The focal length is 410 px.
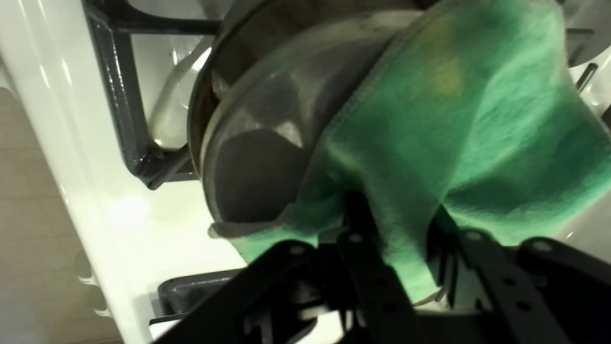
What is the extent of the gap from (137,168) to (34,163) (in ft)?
4.177

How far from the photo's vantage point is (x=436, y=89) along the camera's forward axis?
12.5cm

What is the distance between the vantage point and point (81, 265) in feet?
1.526

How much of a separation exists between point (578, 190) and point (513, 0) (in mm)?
81

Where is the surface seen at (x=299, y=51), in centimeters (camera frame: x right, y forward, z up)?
(-0.2, 13.4, 3.9)

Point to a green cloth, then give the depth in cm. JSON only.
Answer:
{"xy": [479, 111], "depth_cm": 13.4}

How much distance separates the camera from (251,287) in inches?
4.05

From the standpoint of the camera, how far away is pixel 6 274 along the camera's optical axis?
1.662 metres

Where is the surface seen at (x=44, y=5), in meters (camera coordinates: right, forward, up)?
(-0.137, 0.220, 0.088)

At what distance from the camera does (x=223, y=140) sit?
150mm

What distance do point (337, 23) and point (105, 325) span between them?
2329 millimetres

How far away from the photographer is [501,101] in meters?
0.139

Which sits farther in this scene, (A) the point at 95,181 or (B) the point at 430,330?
(A) the point at 95,181

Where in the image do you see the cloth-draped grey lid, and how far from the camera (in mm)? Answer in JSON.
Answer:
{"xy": [268, 133], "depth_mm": 147}

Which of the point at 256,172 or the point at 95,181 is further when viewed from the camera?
the point at 95,181

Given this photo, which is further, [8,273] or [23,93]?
[8,273]

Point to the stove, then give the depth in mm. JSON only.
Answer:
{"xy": [173, 228], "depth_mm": 364}

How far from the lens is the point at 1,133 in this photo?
123.0cm

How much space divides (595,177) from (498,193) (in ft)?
0.111

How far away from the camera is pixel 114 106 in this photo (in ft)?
0.871
